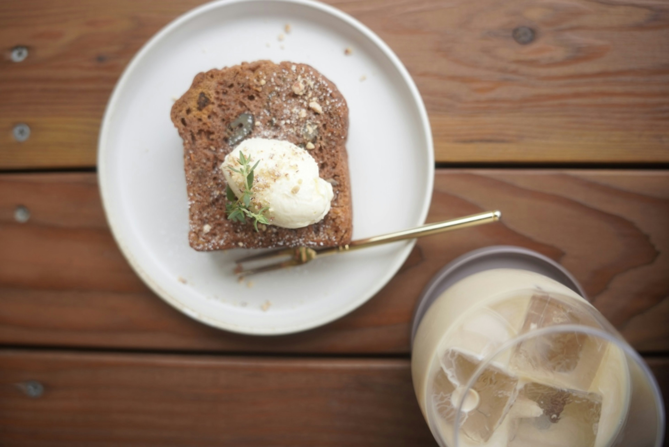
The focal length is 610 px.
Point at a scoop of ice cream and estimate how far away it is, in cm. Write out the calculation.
Location: (281, 182)
Opposite edges: (234, 150), (326, 213)
Span in the image = √((326 − 234)² + (213 − 150)²) = 112 px
True span ≈ 5.3 cm
Depth = focal length × true span ÷ span in the image = 610 × 5.3 ÷ 112 = 28.9 cm
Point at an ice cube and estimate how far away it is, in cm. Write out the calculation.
Location: (558, 346)
Opposite edges: (530, 300), (587, 388)
Span in the image = √((587 − 530)² + (388 − 300)²) = 105 px
True span ≈ 4.5 cm
Depth = focal length × true span ÷ span in the image = 610 × 4.5 ÷ 105 = 26.1 cm
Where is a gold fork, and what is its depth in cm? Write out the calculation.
Location: (356, 245)
Opposite edges: (234, 271), (501, 215)
Span in the image = √((501 − 234)² + (271 − 215)²) = 273 px
True span ≈ 14.3 cm
Depth = focal length × true span ÷ span in the image = 610 × 14.3 ÷ 273 = 32.0 cm
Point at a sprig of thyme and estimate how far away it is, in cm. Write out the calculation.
Location: (244, 201)
Opposite edges: (241, 151), (245, 223)
Span in the image = √((245 − 241)² + (223 − 151)²) = 72 px
True span ≈ 3.4 cm
Depth = focal length × true span ÷ span in the image = 610 × 3.4 ÷ 72 = 28.8 cm
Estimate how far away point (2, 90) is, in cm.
35.1
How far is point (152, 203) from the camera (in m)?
0.336
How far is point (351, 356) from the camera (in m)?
0.350
